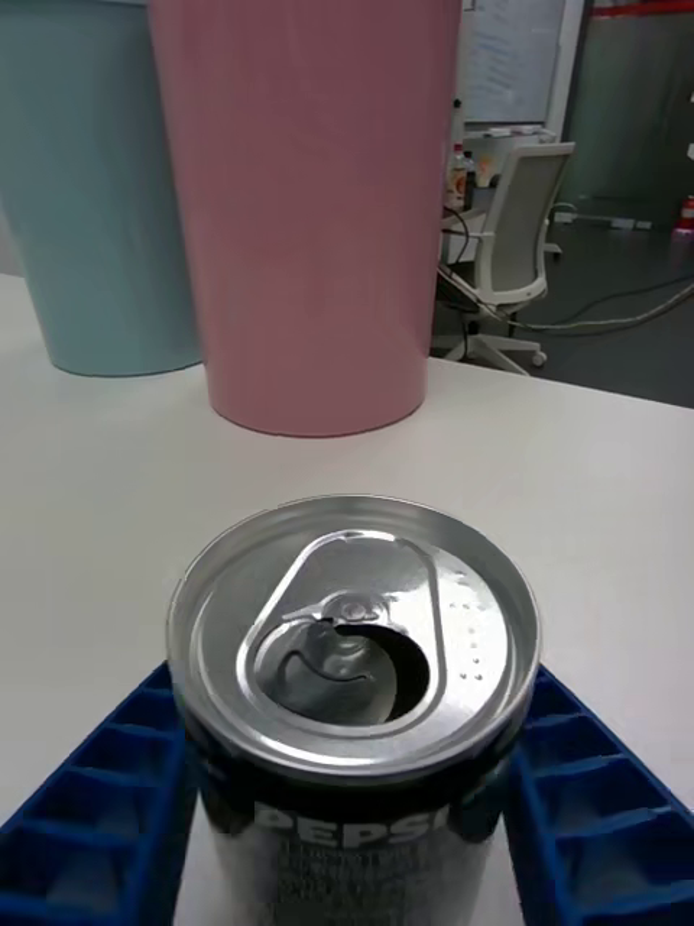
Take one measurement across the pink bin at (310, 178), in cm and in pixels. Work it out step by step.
Physical span ≈ 13.9 cm
Edge pixels: (182, 217), (438, 217)
Span in the image = 438 - 182 = 256 px
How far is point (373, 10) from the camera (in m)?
0.233
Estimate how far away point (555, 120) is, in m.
5.577
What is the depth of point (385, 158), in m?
0.266
